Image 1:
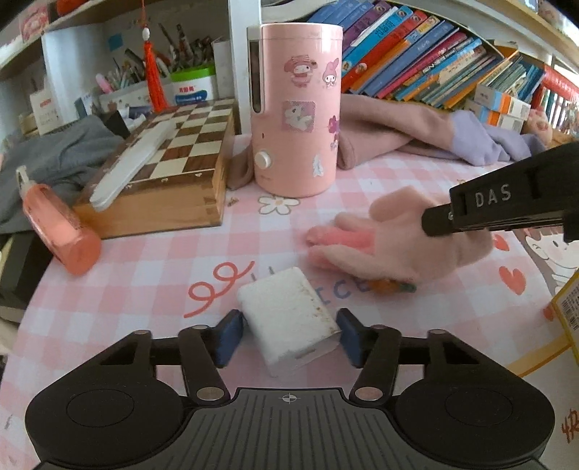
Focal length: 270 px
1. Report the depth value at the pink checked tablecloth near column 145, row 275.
About 19.0 centimetres
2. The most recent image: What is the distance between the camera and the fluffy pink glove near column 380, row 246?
About 16.8 centimetres
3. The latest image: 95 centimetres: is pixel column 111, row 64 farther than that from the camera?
No
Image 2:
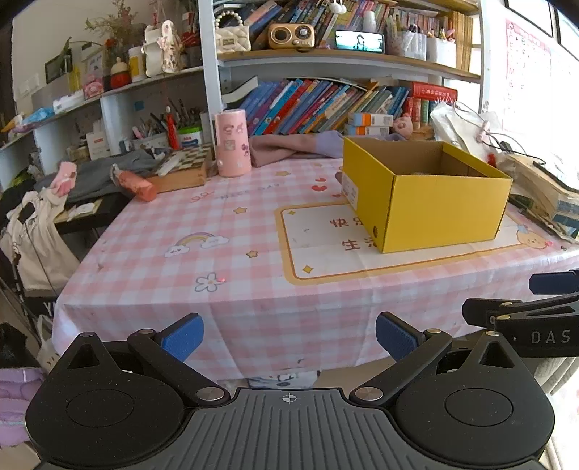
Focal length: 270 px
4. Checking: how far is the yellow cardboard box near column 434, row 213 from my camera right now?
About 33.3 centimetres
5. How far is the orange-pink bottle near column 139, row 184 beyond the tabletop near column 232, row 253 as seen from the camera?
About 15.4 centimetres
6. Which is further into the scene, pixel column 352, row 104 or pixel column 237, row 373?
Pixel column 352, row 104
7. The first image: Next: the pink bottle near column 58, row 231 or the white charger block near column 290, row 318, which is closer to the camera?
The white charger block
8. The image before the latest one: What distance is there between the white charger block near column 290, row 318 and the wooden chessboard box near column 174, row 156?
About 19.3 centimetres
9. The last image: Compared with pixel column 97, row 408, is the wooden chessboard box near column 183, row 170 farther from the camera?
Yes
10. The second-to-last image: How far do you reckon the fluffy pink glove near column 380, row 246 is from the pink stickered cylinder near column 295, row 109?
About 12.4 centimetres
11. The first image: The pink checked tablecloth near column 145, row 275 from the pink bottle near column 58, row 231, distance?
About 9.2 centimetres
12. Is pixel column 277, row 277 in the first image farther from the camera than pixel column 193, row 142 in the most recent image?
No
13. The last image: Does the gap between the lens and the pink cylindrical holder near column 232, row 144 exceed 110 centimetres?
No
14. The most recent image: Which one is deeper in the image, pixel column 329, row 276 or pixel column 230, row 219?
Pixel column 230, row 219
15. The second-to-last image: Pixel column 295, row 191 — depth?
About 24.9 centimetres
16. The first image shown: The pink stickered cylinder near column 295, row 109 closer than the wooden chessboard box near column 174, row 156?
Yes
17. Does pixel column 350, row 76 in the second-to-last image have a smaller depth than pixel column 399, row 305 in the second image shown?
No
